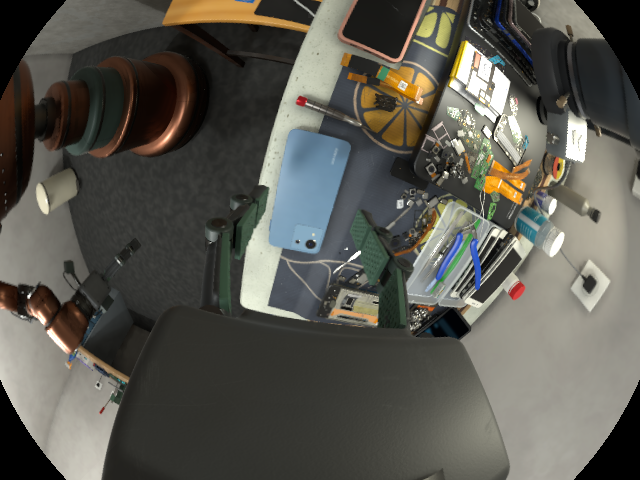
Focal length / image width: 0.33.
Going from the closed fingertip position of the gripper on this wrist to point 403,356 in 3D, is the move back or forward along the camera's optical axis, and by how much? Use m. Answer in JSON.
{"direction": "back", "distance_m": 0.124}

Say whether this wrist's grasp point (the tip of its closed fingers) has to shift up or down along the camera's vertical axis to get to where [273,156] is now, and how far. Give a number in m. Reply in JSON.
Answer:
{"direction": "up", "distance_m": 0.087}

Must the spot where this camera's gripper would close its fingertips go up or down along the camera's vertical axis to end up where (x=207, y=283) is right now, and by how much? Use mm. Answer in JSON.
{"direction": "down", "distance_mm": 35}

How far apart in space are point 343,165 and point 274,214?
110 millimetres

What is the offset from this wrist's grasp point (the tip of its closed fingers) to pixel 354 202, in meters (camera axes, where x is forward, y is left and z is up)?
(0.101, -0.052, 0.032)

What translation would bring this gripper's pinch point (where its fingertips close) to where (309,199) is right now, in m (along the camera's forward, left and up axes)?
(0.096, 0.007, 0.034)

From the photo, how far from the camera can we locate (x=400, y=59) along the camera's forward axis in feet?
0.563

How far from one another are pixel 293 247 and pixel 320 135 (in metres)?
0.158

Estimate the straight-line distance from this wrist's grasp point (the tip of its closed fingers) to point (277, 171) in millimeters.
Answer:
120

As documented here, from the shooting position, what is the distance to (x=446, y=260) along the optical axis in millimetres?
312

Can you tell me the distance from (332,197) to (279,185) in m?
0.069

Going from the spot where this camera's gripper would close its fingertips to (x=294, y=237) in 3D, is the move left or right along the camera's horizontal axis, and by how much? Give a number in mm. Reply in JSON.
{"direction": "left", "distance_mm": 29}

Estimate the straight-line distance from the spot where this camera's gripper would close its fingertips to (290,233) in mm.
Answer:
126

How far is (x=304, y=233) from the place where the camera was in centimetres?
29.0

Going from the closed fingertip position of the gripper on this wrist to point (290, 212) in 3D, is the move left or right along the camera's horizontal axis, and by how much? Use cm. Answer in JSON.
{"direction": "left", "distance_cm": 3.2}

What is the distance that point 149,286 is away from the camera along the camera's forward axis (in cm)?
135.0

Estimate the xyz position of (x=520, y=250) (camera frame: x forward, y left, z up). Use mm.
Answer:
(271, -382, -20)

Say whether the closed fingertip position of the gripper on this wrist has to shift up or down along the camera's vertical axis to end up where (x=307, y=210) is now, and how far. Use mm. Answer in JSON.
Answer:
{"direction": "up", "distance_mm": 21}

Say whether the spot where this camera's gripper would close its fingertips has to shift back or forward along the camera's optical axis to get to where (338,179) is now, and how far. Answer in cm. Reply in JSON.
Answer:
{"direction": "forward", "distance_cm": 8.3}

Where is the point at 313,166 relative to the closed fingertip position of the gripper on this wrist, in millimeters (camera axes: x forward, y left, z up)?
(74, 1, 71)
